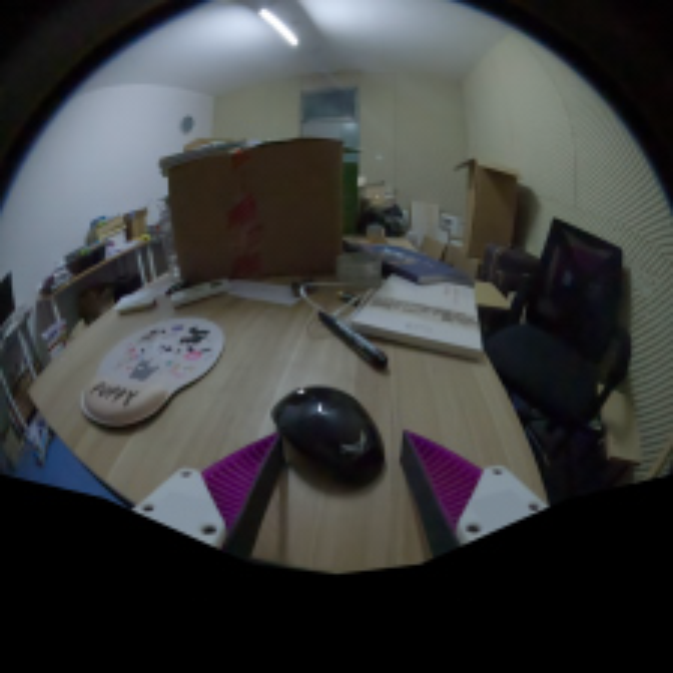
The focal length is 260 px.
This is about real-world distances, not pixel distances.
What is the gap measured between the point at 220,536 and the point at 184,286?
62.0 centimetres

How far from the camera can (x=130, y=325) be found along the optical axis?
40.0cm

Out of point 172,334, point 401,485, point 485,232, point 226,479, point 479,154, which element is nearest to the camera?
point 226,479

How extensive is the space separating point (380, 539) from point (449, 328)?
0.281 metres

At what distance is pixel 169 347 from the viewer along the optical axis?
0.328m

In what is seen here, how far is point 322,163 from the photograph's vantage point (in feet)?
1.492

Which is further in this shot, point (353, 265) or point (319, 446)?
point (353, 265)

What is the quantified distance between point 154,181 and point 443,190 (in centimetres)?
382.0

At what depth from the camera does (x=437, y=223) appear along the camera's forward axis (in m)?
3.129

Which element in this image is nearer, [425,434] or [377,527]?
[377,527]

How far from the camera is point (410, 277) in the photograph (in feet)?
1.630

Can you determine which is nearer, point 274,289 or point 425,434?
point 425,434

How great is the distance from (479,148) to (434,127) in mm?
765

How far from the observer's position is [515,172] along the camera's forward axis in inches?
49.14

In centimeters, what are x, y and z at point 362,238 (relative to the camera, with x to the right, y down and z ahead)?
(10.3, -40.0, 103.2)

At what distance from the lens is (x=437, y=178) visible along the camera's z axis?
9.578ft

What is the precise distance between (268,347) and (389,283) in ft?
0.867

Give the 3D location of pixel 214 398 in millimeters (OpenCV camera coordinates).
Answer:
(-127, 65, 248)

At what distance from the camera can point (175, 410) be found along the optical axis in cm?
22.8

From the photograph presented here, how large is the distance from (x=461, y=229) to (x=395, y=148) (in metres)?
1.426

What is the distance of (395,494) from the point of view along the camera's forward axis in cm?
16.1

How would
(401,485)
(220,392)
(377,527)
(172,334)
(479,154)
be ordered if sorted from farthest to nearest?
(479,154), (172,334), (220,392), (401,485), (377,527)

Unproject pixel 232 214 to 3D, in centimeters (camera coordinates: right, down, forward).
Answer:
(-23.0, -26.7, 50.4)
